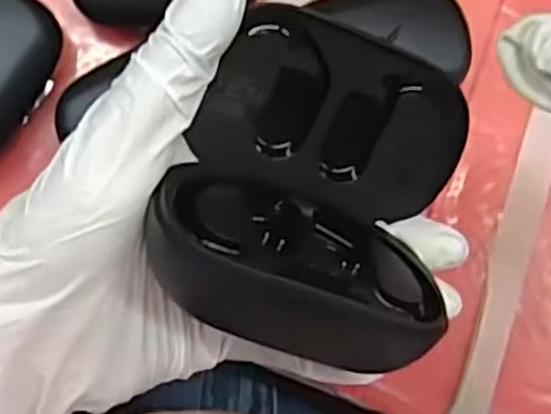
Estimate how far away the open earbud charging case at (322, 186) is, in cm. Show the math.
Edge pixels: (388, 42), (263, 346)
Real size ≈ 9.4 cm
Size in pixels = √((388 - 263)² + (346 - 42)²) = 329 px
Focal length ≈ 760 px
Distance = focal length · real size / size in pixels = 760 · 9.4 / 329 = 21.7 cm
